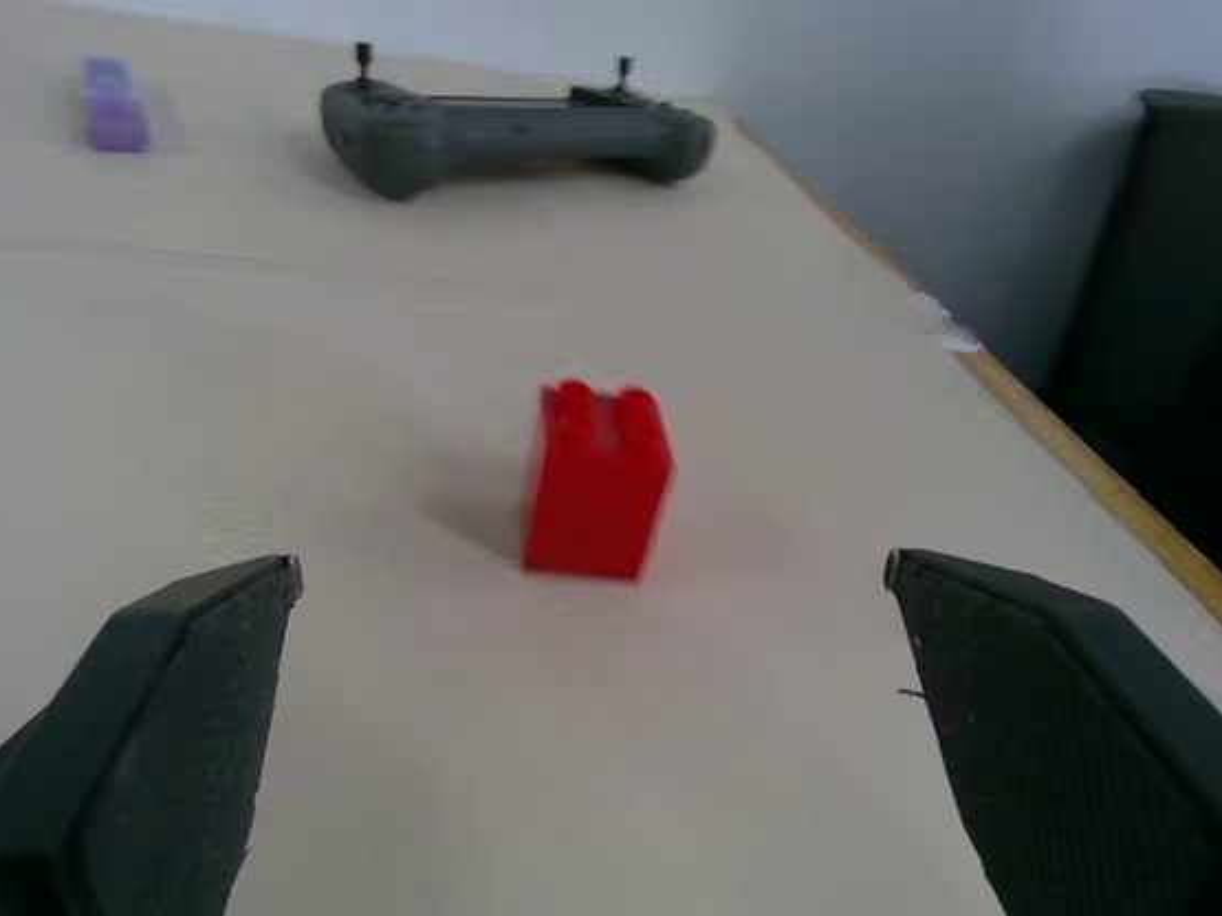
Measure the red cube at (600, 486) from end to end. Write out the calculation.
True size ≈ 5.0 cm
Edges: (590, 576), (611, 395)
Apparent size = √((611 − 590)² + (576 − 395)²) = 182 px
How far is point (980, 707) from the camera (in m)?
0.083
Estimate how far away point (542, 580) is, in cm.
22.7
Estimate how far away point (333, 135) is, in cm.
43.5
